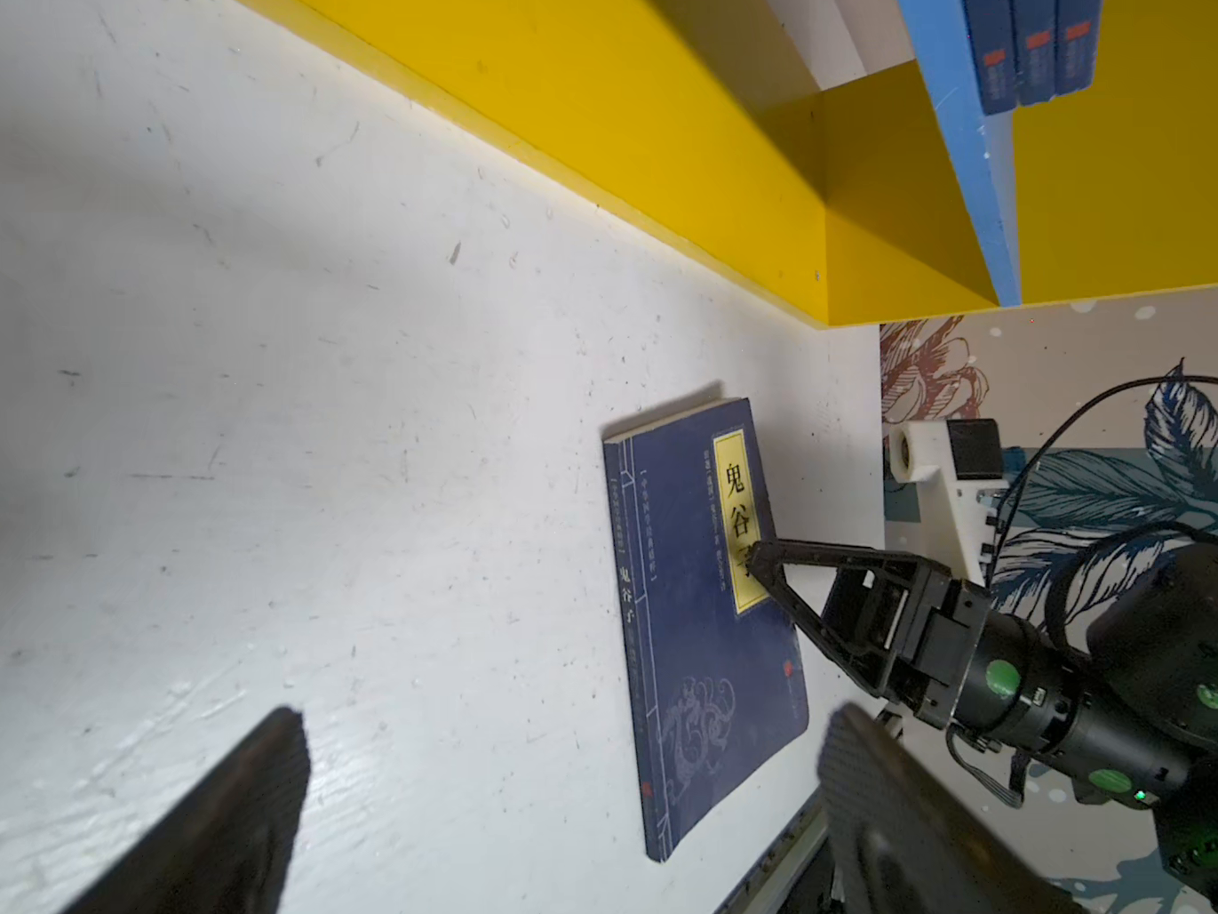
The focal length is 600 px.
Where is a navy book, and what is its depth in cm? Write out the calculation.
Pixel: (710, 639)
Edge pixels: (687, 411), (727, 794)
Apparent span = sqrt((727 - 687)**2 + (794 - 411)**2) = 385 px
Physical span ~ 19.6 cm
Depth = focal length * physical span / apparent span = 600 * 19.6 / 385 = 30.5 cm
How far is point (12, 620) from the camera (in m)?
0.113
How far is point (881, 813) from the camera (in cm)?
7.8
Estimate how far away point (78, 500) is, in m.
0.122
